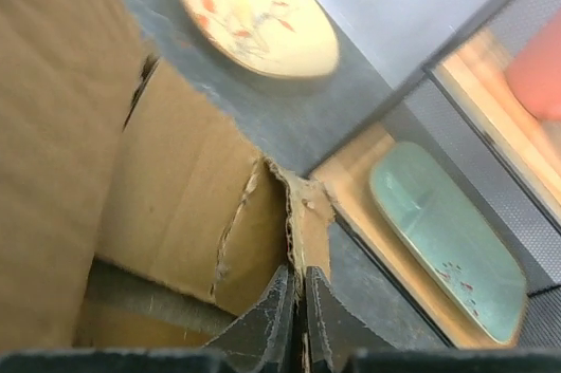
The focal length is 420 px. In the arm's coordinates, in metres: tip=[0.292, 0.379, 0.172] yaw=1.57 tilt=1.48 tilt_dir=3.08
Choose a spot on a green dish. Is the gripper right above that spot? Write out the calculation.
Green dish: at (438, 223)
Going straight down, the gripper lands at: (167, 370)
Offset right in the picture ~ 0.252 m
Offset up in the picture ~ 0.178 m
Picture right, in the arm's axes = (cos(yaw), sin(yaw)) = (cos(1.57), sin(1.57)) = (0.001, 1.000)
Picture up, in the arm's axes = (-sin(yaw), cos(yaw)) = (-1.000, 0.001)
Move = offset right * picture right + offset up * picture up = 0.252 * (0.001, 1.000) + 0.178 * (-1.000, 0.001) = (-0.178, 0.252) m
Target = tip + move = (0.292, 0.379) + (-0.178, 0.252) = (0.114, 0.631) m
Distance to move = sqrt((-0.178)**2 + 0.252**2) = 0.309 m
Lined up (within 0.02 m)? 0.309 >= 0.02, so no
